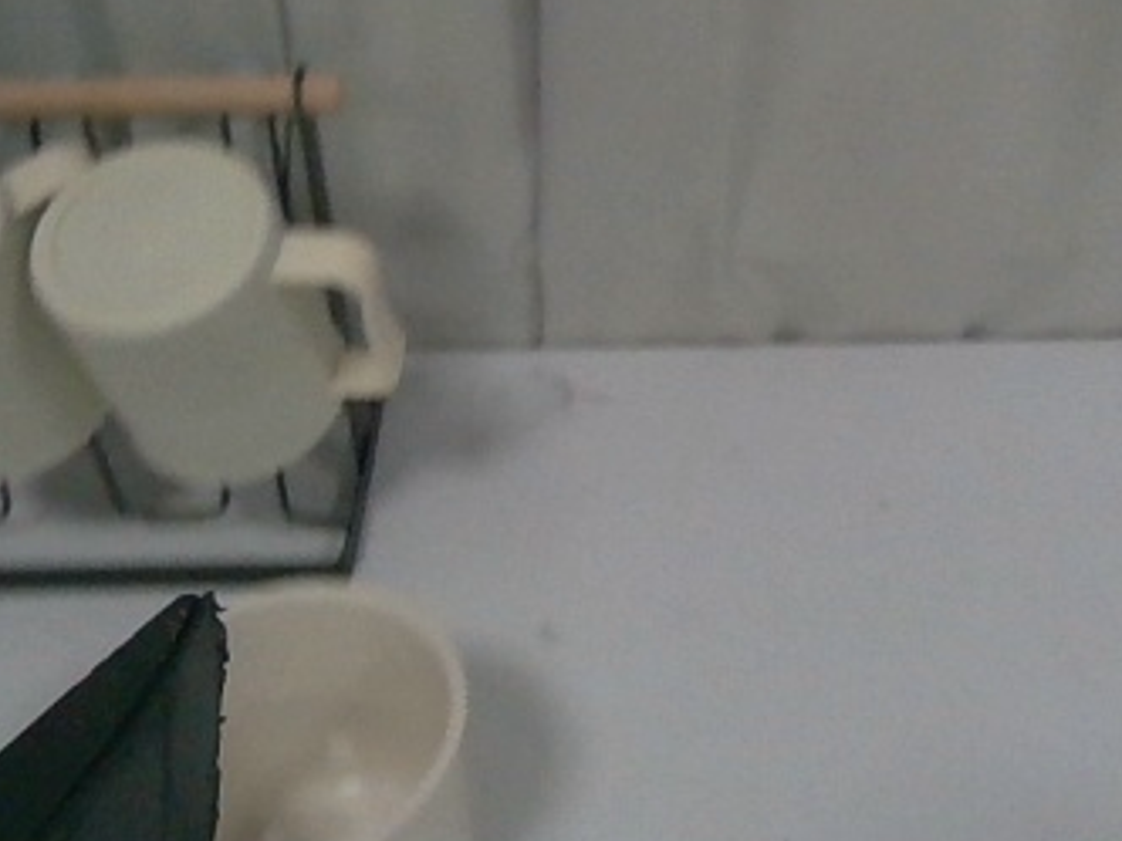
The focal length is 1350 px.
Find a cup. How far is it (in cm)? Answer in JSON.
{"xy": [177, 282], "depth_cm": 40.0}
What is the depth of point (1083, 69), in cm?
53.2
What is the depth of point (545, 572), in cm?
51.4
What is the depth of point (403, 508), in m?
0.543
